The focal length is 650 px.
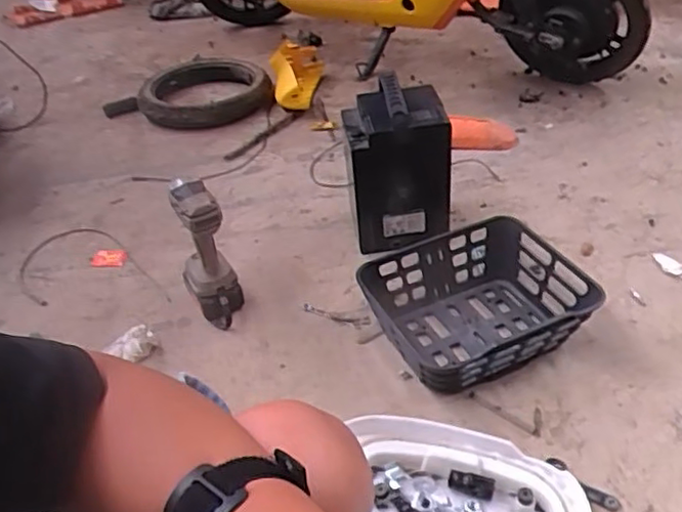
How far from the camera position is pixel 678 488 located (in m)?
0.879

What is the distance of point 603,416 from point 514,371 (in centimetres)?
14.5

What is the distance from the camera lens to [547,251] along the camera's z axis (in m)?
1.146

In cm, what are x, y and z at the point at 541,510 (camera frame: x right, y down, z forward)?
(25.9, 32.9, 84.7)

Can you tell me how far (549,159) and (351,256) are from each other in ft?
1.942

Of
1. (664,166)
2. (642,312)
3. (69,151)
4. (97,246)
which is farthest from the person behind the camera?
(69,151)

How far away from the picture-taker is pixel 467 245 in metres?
1.179

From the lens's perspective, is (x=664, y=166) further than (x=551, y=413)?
Yes

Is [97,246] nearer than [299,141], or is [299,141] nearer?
[97,246]

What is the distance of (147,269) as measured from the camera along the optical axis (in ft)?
4.221

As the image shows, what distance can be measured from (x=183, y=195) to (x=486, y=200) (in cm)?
70.2

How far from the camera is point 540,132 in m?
1.651

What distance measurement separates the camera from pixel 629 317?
1.138 metres

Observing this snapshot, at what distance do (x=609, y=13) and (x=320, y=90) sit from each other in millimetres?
783

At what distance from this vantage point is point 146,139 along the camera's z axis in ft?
5.538

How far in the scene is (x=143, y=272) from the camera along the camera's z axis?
1.285 meters

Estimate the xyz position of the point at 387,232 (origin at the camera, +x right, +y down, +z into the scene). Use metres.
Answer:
(0.091, -0.045, 1.275)

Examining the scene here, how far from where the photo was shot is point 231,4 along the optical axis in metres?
2.148

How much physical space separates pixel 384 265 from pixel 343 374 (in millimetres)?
192

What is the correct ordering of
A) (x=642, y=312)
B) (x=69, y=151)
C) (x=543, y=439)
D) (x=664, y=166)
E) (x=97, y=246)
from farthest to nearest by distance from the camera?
(x=69, y=151), (x=664, y=166), (x=97, y=246), (x=642, y=312), (x=543, y=439)

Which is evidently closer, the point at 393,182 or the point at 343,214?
the point at 393,182

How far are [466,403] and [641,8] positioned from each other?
1.214 metres

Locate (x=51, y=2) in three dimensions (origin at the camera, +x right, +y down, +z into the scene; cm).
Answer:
(-110.1, -96.5, 249.2)
